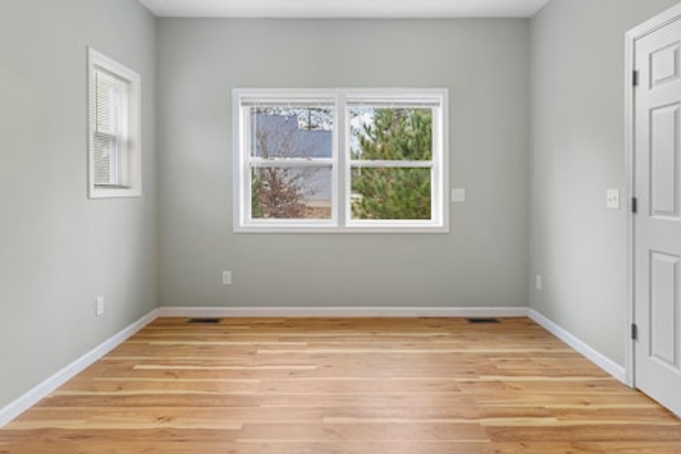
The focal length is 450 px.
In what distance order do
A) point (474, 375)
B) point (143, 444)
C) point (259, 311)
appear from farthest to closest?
1. point (259, 311)
2. point (474, 375)
3. point (143, 444)

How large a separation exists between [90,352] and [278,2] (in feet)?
10.2

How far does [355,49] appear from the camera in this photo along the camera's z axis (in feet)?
13.6

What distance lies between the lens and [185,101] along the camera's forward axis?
4208 millimetres

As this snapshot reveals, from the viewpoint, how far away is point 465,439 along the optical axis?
229 centimetres

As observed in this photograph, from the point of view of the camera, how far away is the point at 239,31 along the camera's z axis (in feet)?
13.6

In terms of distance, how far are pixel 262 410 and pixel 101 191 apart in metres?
1.97

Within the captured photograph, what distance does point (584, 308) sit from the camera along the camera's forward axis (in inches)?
134

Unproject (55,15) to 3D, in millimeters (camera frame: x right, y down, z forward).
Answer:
(-1751, -1301, 2677)

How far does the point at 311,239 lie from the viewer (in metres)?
4.35

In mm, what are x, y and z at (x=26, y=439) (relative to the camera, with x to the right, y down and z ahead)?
(-1547, 1037, 2320)

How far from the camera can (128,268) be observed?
378cm

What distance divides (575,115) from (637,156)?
0.85 meters

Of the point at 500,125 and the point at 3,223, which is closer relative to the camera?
the point at 3,223

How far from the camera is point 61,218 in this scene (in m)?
2.85

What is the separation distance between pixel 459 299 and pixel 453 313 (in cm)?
14

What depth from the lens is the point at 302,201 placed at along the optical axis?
14.6 feet

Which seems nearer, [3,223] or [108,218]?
[3,223]

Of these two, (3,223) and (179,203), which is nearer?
(3,223)

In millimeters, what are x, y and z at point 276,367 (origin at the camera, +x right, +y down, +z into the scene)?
(-440, 956, 3185)

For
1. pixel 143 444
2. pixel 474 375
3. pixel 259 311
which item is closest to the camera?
pixel 143 444

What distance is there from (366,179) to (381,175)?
0.51 ft

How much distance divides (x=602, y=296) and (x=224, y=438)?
2.59 metres
